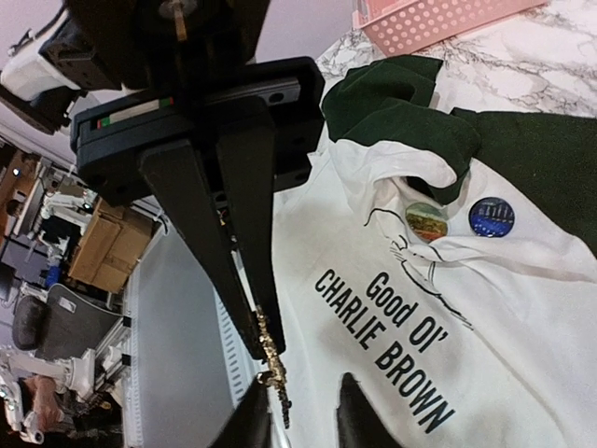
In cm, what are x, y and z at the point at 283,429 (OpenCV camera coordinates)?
(-1.9, 23.6, 31.1)

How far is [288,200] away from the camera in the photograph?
1.521 feet

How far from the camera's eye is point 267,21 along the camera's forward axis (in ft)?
1.765

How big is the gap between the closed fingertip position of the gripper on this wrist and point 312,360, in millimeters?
254

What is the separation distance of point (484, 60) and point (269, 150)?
0.376 m

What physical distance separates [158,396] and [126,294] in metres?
0.413

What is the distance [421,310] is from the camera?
26.8 centimetres

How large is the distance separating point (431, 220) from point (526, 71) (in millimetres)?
224

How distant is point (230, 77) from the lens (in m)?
0.107

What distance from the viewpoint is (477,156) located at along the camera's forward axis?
282mm

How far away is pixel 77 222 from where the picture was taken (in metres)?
1.135

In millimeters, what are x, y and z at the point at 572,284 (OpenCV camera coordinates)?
(211, 48, 180)

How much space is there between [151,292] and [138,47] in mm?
764

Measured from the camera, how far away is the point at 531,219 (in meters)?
0.225

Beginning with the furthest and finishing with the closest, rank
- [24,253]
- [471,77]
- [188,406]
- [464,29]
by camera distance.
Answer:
[24,253]
[188,406]
[464,29]
[471,77]

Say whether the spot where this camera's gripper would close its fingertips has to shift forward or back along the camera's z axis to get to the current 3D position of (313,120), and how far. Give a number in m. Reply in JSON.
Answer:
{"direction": "forward", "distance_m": 0.035}

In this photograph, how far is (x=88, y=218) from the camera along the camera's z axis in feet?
3.785

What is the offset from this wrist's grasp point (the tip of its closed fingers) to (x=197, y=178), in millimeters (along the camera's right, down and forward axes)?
(-34, -67, 3)

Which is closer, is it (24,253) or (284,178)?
(284,178)

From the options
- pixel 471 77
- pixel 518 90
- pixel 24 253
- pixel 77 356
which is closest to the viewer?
pixel 518 90

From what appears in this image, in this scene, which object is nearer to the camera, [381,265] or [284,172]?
[284,172]

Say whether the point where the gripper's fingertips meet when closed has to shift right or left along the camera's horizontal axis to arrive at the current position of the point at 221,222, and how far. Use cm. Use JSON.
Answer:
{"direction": "left", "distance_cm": 2.8}

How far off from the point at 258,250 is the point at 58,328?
1.753m

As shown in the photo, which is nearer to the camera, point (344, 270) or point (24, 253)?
point (344, 270)

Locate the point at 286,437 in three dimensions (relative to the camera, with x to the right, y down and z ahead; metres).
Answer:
(-0.014, 0.241, 0.303)

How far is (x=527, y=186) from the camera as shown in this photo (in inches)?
9.33

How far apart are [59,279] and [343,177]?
365.2cm
